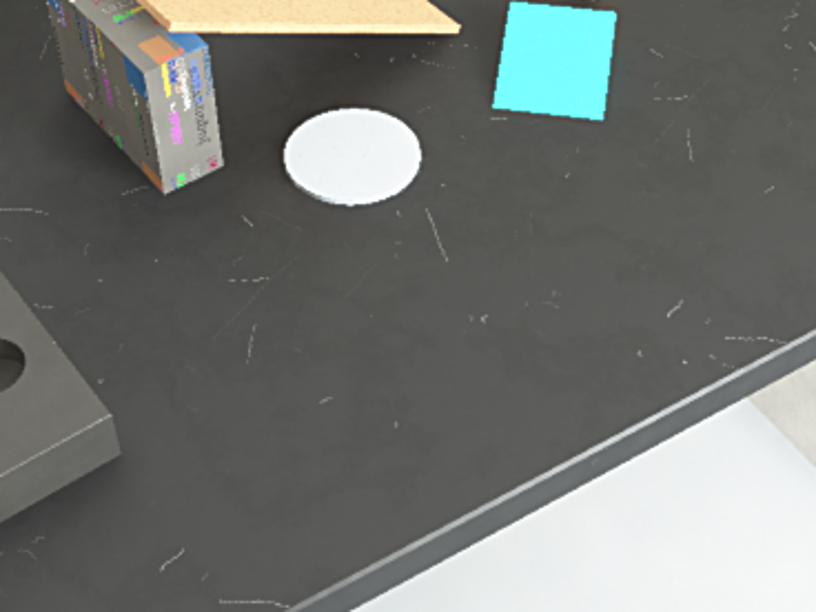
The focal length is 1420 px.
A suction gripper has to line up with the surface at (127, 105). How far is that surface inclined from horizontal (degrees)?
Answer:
90
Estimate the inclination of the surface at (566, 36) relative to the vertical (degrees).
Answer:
73
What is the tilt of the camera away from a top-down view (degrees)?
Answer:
42
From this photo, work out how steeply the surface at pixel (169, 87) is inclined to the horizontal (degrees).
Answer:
90
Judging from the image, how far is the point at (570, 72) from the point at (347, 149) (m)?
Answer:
0.162
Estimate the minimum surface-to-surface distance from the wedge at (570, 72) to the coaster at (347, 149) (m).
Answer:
0.061
